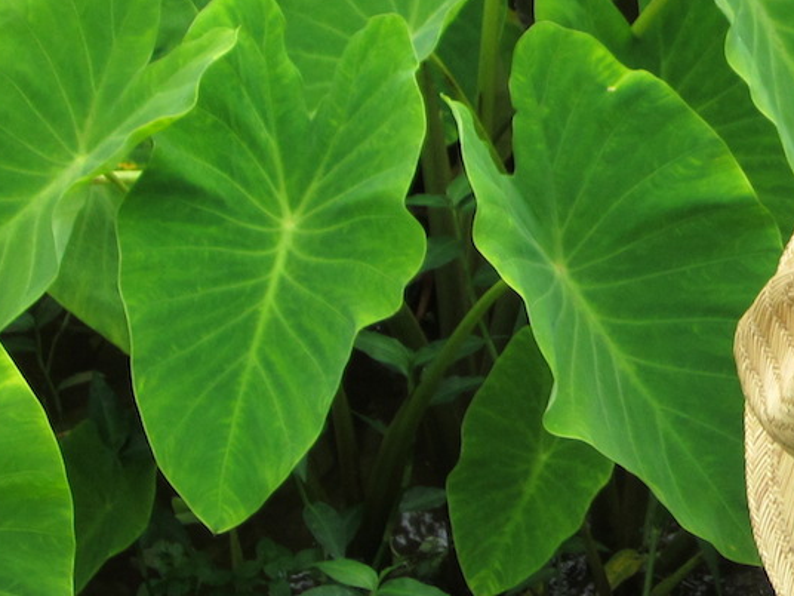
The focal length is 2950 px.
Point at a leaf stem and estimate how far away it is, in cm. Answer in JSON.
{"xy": [422, 401], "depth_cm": 193.8}
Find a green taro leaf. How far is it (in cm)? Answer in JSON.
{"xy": [265, 252], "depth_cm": 165.8}
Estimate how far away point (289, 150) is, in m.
1.68
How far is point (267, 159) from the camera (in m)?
1.67
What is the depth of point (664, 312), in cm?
172.6
